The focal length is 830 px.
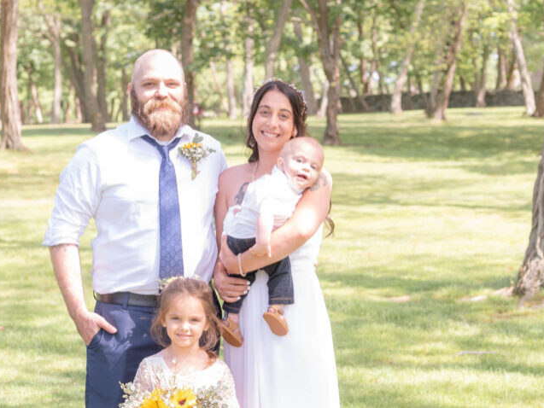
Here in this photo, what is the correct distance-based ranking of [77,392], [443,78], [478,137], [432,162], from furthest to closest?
[443,78] → [478,137] → [432,162] → [77,392]

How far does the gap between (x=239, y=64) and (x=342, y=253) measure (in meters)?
64.8

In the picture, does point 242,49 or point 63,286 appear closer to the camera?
point 63,286

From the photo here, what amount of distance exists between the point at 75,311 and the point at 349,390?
3.03 meters

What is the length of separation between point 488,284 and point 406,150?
58.8 ft

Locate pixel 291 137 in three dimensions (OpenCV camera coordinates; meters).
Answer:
(0.10, -0.32, 4.05)

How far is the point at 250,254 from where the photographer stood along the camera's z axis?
12.3 ft

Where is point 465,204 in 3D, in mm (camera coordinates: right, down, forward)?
(3716, 8, 15912)

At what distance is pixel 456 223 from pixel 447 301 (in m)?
5.13

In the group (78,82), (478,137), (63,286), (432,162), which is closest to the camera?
(63,286)

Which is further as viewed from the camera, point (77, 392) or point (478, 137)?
point (478, 137)

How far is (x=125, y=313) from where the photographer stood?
391 centimetres

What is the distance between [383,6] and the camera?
27295 mm

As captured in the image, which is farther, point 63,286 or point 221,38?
point 221,38

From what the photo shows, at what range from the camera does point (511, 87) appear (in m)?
62.9

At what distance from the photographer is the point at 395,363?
22.9ft

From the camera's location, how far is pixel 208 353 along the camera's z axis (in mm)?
3835

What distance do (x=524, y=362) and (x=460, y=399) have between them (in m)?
1.07

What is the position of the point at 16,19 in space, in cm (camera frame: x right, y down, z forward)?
(-736, -533, 2379)

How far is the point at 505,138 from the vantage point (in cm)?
2972

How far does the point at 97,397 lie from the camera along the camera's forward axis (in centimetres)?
401

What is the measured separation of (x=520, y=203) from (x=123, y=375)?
1316 cm

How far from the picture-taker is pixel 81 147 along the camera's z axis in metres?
3.93
